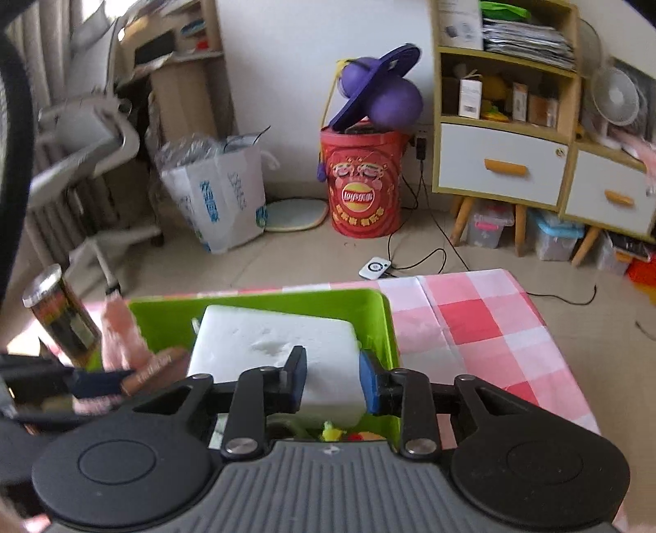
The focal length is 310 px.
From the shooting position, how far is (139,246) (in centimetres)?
115.4

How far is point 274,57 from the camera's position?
2.901 feet

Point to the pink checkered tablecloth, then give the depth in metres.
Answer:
(471,320), 0.291 metres

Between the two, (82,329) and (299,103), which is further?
(299,103)

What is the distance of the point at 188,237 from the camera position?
1.150 meters

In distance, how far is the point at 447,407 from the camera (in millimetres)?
85

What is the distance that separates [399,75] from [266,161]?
63.0cm

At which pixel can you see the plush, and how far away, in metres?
(124, 336), 0.176 metres

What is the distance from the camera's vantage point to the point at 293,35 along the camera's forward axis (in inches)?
31.74

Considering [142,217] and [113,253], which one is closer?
[113,253]

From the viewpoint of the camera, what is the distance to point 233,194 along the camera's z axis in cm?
94.9

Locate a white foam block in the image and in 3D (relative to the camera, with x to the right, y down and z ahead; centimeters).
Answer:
[270, 340], at (-3.2, 3.0, 15.7)

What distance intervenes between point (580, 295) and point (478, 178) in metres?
0.474

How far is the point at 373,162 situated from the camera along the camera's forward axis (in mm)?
838

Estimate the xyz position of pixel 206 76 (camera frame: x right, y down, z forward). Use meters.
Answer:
(-0.542, -0.905, 1.027)

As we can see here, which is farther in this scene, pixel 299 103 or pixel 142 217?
pixel 142 217

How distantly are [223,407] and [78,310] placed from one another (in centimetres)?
24.9

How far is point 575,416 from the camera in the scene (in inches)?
7.29

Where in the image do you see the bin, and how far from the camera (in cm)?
(385,324), 21.2 cm

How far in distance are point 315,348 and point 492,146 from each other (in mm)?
757

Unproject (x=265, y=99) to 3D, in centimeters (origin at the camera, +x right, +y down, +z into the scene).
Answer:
(-25.5, -72.0, 102.0)
